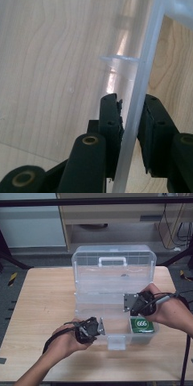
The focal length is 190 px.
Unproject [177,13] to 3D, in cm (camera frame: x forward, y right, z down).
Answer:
(6.7, 2.9, -3.0)

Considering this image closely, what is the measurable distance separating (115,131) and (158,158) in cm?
2.1

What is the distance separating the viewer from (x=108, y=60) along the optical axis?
0.585 feet

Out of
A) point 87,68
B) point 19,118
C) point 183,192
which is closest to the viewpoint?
point 183,192

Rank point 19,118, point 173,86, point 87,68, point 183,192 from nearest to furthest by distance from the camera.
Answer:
point 183,192 → point 173,86 → point 87,68 → point 19,118

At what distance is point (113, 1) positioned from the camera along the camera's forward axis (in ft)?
0.582

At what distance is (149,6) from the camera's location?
0.552ft

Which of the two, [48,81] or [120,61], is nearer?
[120,61]

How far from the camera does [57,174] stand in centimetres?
6.7

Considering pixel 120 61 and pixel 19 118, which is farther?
pixel 19 118

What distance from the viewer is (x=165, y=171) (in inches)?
3.04

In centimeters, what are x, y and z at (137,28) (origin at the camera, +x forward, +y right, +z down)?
(17.1, 3.7, -6.1)

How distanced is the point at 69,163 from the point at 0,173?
0.186 meters

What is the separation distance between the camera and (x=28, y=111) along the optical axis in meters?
0.202

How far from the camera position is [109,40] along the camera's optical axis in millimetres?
178

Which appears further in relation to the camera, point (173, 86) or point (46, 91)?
point (46, 91)

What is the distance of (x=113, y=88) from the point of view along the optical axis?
6.95 inches

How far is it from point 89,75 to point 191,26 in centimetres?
10.4

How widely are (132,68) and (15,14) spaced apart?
0.137m

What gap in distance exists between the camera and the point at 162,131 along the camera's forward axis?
74mm

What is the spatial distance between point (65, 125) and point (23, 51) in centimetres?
8.8

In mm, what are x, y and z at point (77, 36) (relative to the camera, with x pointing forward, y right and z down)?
(187, -18, -57)
